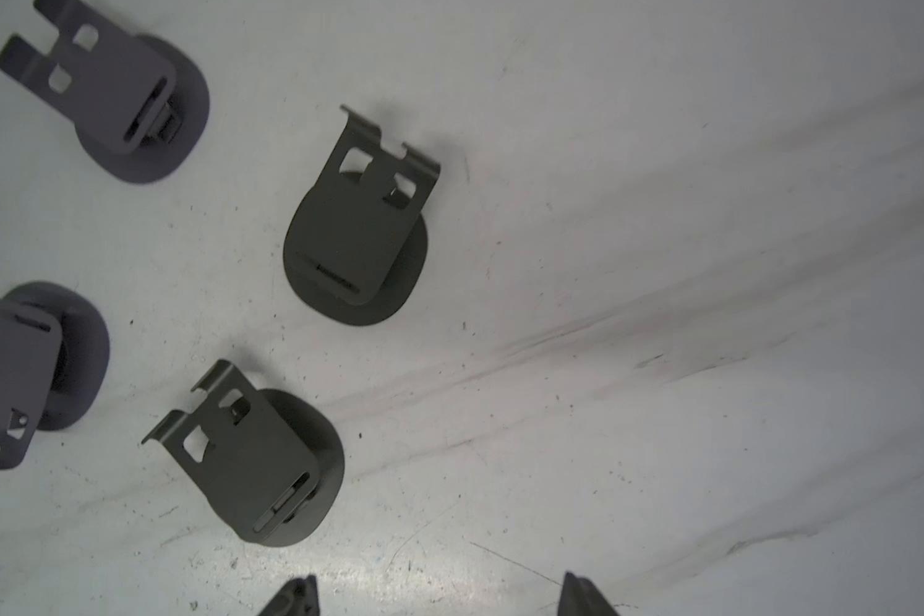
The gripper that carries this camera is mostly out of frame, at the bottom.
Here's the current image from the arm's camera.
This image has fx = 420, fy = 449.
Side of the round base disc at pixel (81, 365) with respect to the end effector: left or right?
left
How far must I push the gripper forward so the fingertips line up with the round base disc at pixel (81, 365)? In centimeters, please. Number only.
16
